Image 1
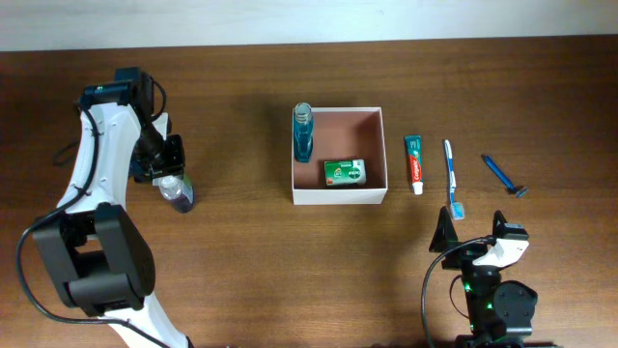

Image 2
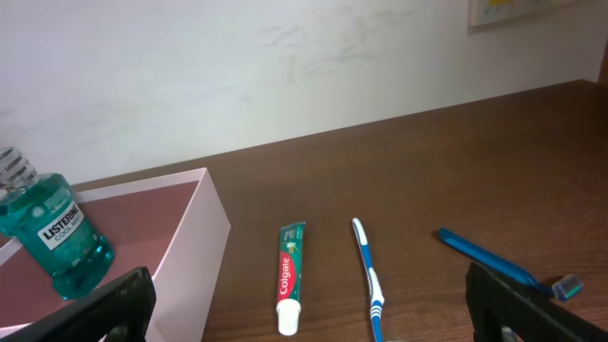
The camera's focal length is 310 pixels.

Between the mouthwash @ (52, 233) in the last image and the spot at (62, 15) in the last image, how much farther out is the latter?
192 mm
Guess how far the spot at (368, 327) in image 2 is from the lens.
253 mm
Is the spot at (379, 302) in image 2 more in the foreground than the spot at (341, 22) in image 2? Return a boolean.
True
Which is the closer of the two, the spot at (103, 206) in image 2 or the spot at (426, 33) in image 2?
The spot at (103, 206) in image 2
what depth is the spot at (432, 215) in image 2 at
352 mm
